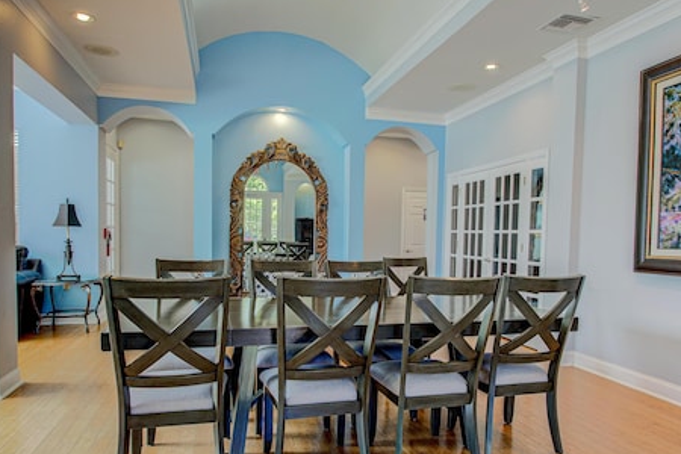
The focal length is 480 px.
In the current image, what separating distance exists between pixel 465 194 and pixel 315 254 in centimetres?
217

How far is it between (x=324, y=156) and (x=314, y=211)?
0.80m

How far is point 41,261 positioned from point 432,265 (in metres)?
4.86

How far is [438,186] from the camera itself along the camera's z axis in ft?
21.9

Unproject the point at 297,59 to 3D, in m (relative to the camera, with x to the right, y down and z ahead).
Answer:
(-0.53, -2.07, 6.16)

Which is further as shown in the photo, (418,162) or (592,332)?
(418,162)

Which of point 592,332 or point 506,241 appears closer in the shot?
point 592,332

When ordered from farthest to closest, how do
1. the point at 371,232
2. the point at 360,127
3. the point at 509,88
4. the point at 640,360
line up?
the point at 371,232 → the point at 360,127 → the point at 509,88 → the point at 640,360

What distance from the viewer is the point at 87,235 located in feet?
18.9

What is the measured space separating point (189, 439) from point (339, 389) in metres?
1.06

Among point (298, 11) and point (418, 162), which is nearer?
point (298, 11)

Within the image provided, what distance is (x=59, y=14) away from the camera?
3.88 m

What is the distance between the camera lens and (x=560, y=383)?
12.0 ft

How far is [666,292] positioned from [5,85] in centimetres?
482

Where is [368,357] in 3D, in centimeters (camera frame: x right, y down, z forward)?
(13, 59, 213)

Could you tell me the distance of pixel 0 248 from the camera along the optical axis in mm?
3262

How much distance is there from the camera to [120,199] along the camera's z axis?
7.04 m

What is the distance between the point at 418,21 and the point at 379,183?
3.53 metres

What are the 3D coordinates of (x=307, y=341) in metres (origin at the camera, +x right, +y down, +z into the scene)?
(-0.15, 0.55, 2.27)

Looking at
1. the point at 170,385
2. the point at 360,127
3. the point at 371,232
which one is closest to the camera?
the point at 170,385

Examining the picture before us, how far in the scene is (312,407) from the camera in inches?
82.3

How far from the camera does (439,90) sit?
5521 mm

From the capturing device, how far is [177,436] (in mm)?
2656
